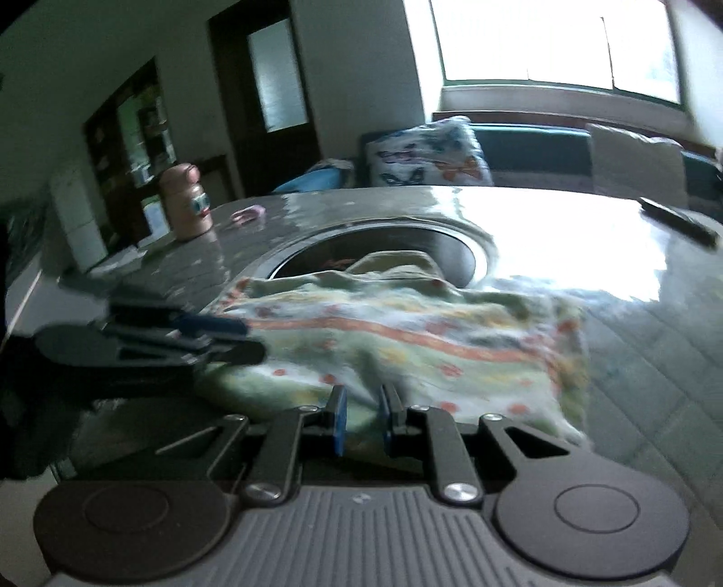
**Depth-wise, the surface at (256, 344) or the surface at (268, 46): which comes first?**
The surface at (256, 344), by the look of it.

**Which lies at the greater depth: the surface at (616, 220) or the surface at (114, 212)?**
The surface at (114, 212) lies farther out.

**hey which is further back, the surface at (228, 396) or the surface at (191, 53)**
I think the surface at (191, 53).

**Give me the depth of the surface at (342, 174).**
The camera is 5.9 feet from the surface at (342, 174).

